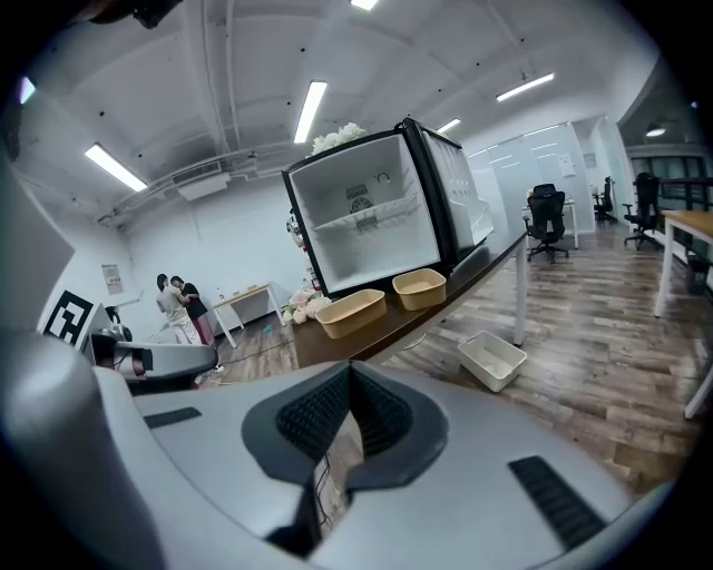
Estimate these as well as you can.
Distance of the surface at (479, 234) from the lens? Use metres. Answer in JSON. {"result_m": 0.5}
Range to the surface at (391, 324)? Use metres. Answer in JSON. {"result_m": 0.3}
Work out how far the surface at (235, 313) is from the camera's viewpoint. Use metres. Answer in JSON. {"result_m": 3.1}
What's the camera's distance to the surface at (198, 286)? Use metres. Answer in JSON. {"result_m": 2.8}
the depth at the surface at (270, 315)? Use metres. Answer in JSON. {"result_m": 3.4}
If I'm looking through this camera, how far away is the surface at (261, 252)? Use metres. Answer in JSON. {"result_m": 3.2}
